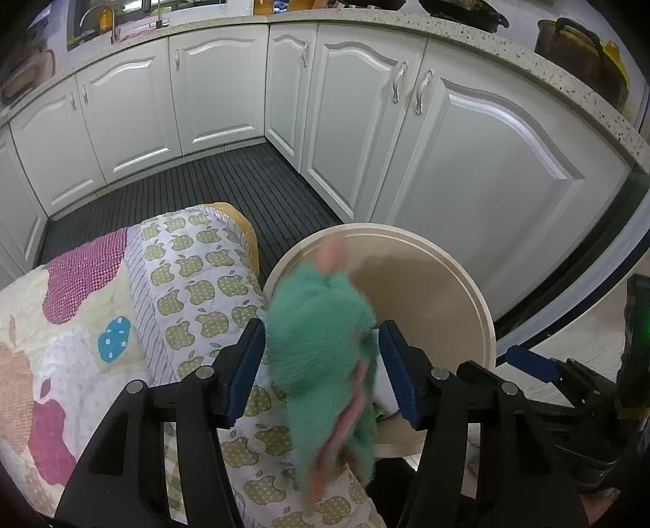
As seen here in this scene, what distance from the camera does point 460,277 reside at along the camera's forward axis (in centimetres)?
28.6

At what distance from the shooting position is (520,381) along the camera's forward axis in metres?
0.335

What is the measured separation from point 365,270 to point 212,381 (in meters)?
0.301

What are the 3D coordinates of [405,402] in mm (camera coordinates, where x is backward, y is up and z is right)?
(-72, -46, 28)

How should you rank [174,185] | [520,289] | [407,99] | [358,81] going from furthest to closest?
[174,185] > [358,81] > [407,99] > [520,289]

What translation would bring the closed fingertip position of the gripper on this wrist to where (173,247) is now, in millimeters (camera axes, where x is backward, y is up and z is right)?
(-39, 49, -115)

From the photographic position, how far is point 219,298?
152 millimetres

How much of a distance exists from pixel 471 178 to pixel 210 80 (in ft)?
3.769

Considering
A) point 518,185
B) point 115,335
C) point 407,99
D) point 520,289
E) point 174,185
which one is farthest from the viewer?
point 174,185

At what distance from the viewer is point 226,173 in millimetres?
1080

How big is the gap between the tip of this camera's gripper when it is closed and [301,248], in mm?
152

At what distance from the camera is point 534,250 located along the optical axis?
324mm

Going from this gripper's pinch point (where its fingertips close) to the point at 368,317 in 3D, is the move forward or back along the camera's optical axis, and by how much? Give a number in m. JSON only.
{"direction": "back", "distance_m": 0.025}

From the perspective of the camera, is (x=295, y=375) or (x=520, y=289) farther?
(x=520, y=289)

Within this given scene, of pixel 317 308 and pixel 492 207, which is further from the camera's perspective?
pixel 492 207

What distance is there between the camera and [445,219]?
1.628ft

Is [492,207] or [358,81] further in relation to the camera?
[358,81]

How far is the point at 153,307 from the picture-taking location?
0.140m

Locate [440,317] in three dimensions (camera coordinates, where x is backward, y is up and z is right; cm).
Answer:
(-32.7, -7.4, 17.2)

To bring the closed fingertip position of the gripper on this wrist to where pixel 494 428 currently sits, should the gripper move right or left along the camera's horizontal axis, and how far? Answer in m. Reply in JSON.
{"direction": "right", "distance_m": 0.052}

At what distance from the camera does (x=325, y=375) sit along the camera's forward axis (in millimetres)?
93

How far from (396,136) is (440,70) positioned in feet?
0.683

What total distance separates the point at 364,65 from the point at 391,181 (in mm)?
329

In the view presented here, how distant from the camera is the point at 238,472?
0.304ft

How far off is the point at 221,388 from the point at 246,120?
1.377 meters

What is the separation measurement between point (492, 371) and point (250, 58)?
4.479 ft

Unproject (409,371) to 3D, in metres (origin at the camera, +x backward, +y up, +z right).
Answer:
(-0.079, -0.037, 0.031)
